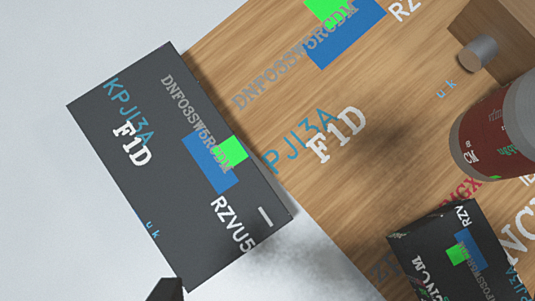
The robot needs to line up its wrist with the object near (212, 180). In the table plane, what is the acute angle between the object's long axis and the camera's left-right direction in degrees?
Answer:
roughly 56 degrees
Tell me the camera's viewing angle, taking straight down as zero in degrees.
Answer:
roughly 11 degrees
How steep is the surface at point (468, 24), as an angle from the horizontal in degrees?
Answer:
roughly 90 degrees
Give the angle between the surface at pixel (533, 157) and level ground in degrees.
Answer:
roughly 90 degrees
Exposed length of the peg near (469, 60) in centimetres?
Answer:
roughly 1.6 centimeters
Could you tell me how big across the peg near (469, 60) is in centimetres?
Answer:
roughly 1.8 centimeters
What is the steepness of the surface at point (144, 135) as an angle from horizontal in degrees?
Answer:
roughly 0 degrees
